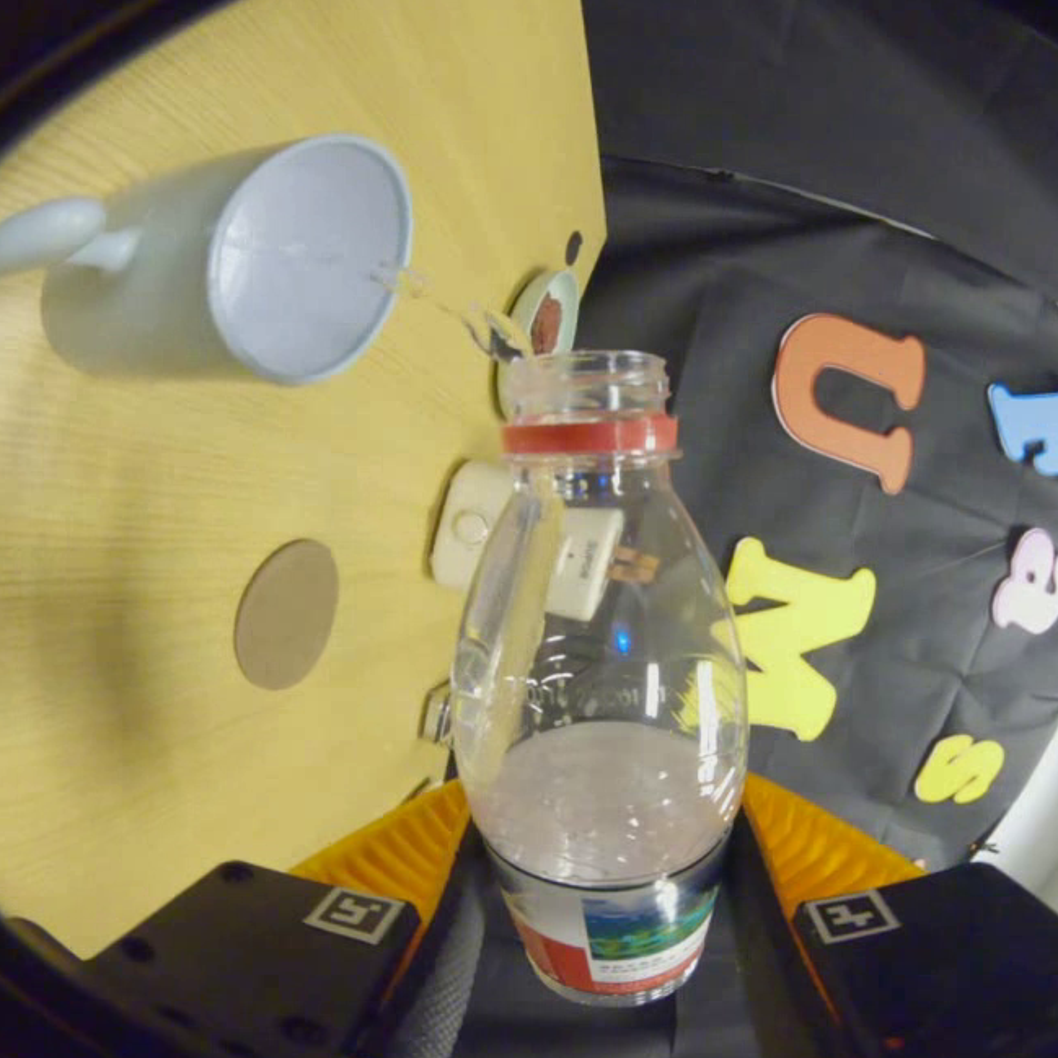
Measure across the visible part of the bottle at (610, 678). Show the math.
Real span ≈ 5.8 cm
Edge pixels: (450, 678), (744, 678)
Apparent span = 744 - 450 = 294 px
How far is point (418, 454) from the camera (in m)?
0.476
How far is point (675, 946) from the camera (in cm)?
10.3
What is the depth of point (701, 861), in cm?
9.6
